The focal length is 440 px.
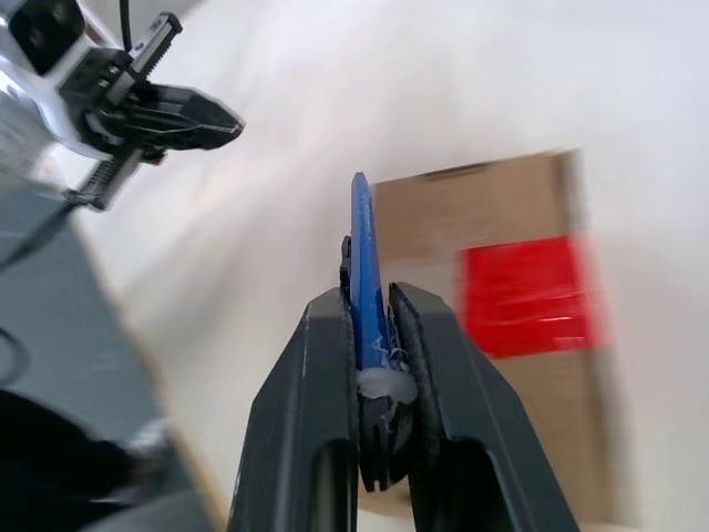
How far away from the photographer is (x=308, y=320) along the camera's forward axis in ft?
0.245

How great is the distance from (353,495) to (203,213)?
0.336 metres

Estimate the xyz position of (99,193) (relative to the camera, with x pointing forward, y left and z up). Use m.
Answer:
(0.250, 0.142, 0.043)

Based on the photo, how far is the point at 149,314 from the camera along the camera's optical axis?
12.77 inches

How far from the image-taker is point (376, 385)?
6.5 centimetres

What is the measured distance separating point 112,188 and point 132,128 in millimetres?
39

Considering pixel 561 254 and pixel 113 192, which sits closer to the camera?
pixel 561 254

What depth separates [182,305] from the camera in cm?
31.3

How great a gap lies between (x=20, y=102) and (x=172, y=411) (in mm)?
213

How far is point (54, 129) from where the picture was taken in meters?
0.246

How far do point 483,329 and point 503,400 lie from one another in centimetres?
9.6

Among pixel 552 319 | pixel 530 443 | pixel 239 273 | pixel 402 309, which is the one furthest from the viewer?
pixel 239 273

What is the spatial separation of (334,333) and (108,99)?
0.747ft

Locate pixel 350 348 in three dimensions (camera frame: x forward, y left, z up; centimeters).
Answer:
(6.8, -0.1, -1.3)

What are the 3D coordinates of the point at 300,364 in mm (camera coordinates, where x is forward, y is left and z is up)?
(65, 7, -15)

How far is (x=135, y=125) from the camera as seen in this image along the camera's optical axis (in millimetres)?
239

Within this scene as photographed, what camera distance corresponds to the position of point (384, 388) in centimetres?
6.5

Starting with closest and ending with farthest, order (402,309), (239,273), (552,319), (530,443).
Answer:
(530,443)
(402,309)
(552,319)
(239,273)

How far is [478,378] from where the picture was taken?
0.211 feet

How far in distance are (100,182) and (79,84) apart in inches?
2.08

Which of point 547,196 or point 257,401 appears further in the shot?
point 547,196

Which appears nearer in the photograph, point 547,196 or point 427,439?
point 427,439

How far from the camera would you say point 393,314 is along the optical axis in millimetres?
84
